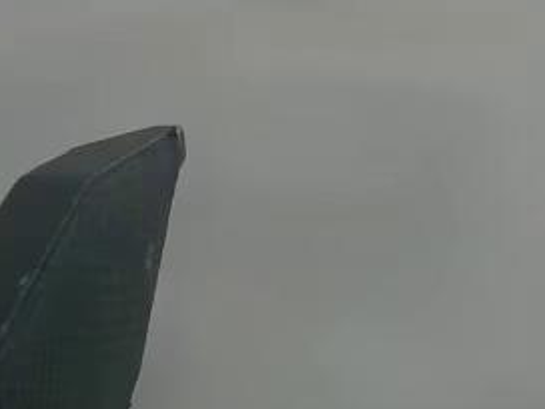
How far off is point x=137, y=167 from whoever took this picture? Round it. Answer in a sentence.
The camera is separated from point x=137, y=167 by 9cm.
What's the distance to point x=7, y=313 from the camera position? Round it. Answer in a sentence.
Point x=7, y=313 sits 6cm from the camera.
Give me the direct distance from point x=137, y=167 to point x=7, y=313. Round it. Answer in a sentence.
The distance separating point x=137, y=167 and point x=7, y=313 is roughly 3cm.
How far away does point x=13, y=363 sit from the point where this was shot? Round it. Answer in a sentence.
Point x=13, y=363 has a depth from the camera of 6cm.
